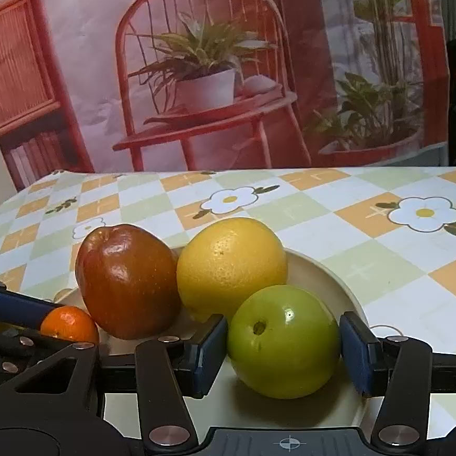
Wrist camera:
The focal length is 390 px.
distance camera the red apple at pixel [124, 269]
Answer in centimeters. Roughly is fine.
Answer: 18cm.
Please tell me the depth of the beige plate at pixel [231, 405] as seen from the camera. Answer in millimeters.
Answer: 158mm.
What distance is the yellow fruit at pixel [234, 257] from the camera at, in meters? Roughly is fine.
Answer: 0.18m.
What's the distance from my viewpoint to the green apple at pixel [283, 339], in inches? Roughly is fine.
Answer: 5in.
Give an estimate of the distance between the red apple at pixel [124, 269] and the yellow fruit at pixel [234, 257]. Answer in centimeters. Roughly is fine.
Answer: 6cm.
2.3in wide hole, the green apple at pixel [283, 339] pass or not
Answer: Yes.
